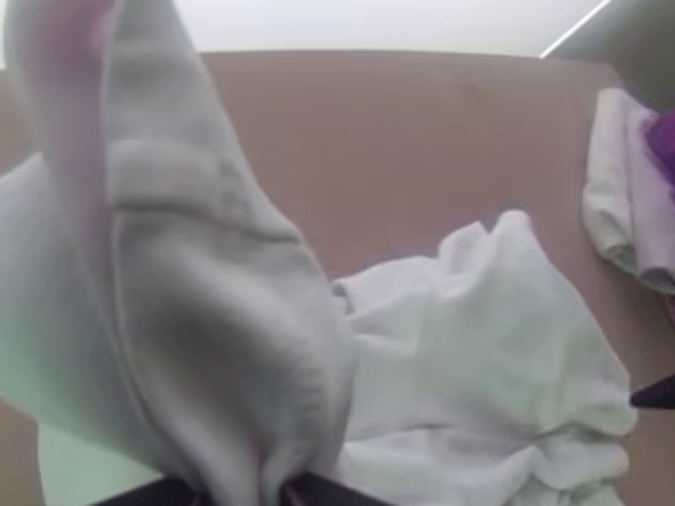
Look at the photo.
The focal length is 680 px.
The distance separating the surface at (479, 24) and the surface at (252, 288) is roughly 38.6 inches.
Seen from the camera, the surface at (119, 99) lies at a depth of 4.1 inches.
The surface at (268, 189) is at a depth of 15.8 inches.
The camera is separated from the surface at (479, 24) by 39.1 inches.
